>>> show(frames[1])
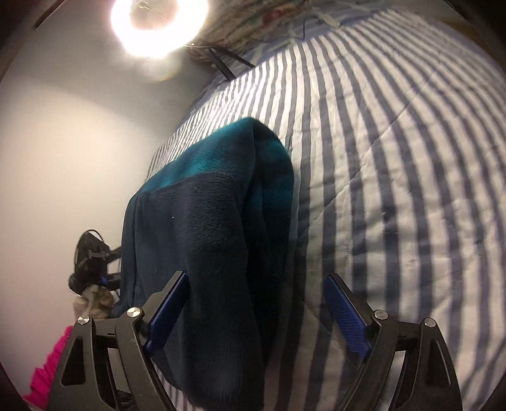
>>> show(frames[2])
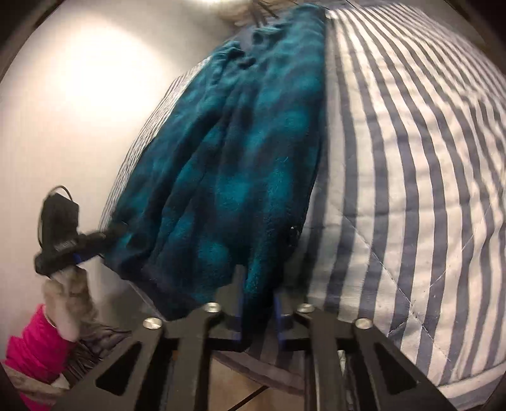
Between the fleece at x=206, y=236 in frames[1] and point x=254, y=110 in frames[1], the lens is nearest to the fleece at x=206, y=236 in frames[1].
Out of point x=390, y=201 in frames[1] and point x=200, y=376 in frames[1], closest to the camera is point x=200, y=376 in frames[1].
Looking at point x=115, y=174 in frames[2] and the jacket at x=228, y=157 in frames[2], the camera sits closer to the jacket at x=228, y=157 in frames[2].
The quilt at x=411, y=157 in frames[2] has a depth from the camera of 9.7 centimetres.
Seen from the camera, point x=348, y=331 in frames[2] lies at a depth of 6.3 centimetres.
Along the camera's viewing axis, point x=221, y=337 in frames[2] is 6.5 centimetres out.
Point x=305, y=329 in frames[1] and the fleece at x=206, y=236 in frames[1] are 9.1 centimetres apart.
